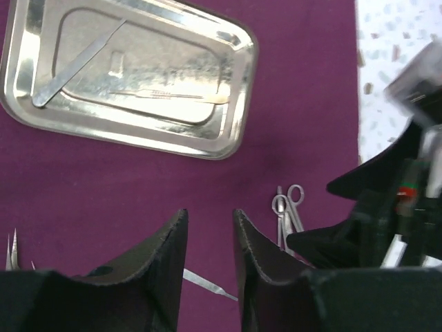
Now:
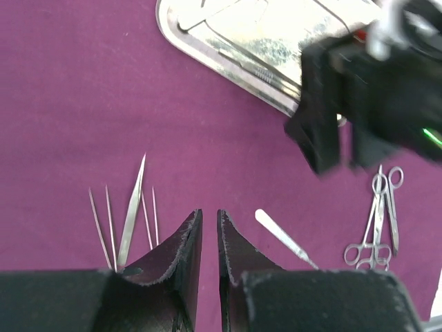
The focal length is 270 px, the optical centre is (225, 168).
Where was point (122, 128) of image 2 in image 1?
out of view
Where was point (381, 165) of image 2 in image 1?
[279, 186]
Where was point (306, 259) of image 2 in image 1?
[223, 292]
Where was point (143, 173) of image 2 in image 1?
[18, 249]
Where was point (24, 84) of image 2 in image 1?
out of view
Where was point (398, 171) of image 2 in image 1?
[297, 188]
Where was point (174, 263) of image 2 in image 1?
on the gripper
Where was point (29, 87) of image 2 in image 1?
out of view
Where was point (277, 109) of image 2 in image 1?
[158, 153]
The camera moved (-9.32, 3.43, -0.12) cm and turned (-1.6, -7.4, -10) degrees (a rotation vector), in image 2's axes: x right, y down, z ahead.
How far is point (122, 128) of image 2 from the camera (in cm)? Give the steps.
Match in image 1: out of view, so can't triangulate
Depth by eye ≈ 28.5 cm
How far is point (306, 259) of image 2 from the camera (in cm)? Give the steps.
Match in image 1: (223, 292)
Lens distortion: small
Corrected for the turn = (223, 292) rotated by (1.6, 7.4, 10) degrees = (237, 284)
Shift in x = 237 - 306 = -69 px
Pixels from centre = 237 - 225 = 12 px
Depth = (focal length * move right - pixels from centre * move ahead) / shift = (270 * (-9.32) - 12 * (-0.12)) / (-69) = (-2516.4 - (-1.44)) / (-69) = -2514.96 / (-69) = 36.4 cm
